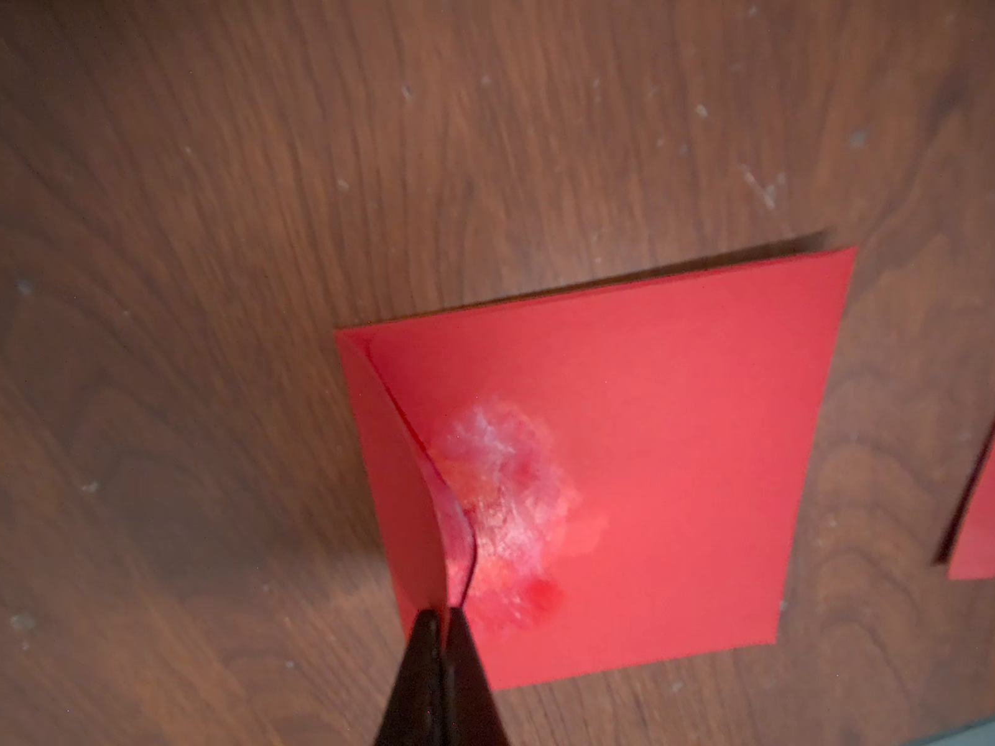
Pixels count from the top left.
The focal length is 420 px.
### You're looking through the wrist camera. How would you move to aim straight at the envelope located at (663, 452)? Roughly is fine.
55 mm to the right / 27 mm up.

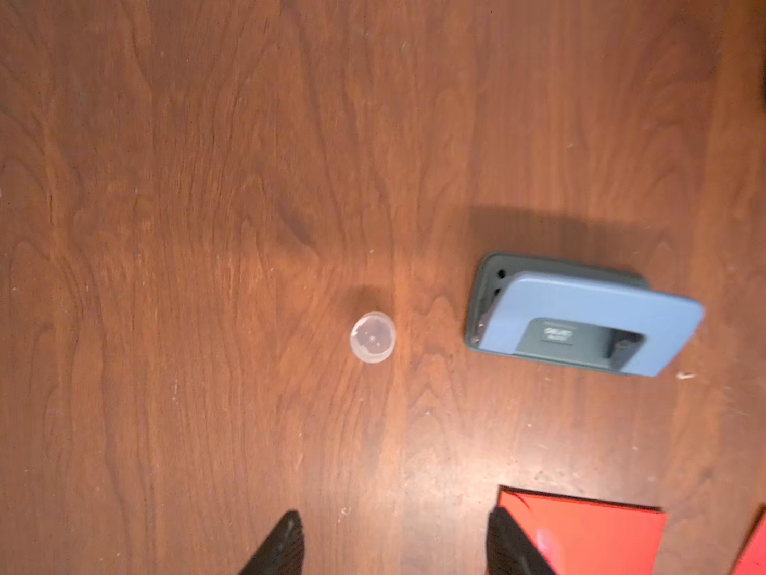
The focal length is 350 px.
### You're looking through the wrist camera. How would you move to aim straight at the hole punch? Roughly is fine.
94 mm to the right / 17 mm up.

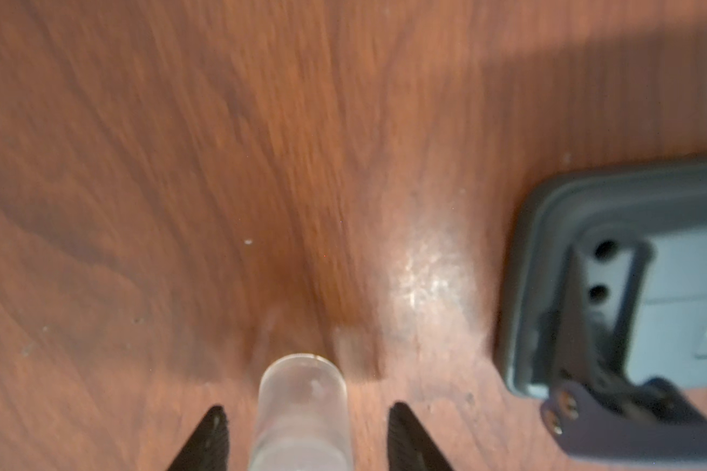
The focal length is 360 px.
### You're looking through the wrist camera. How would you move to aim straight at the grey-blue hole punch? Roughly is fine.
97 mm to the right / 26 mm up.

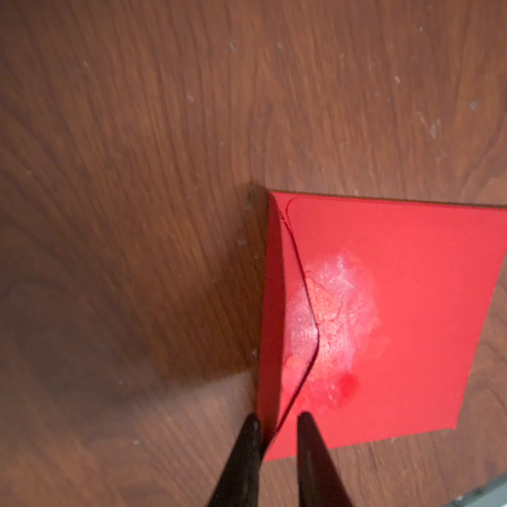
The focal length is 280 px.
### You're looking through the wrist camera. How would you move to aim straight at the red envelope? Roughly is fine.
50 mm to the right / 15 mm up.

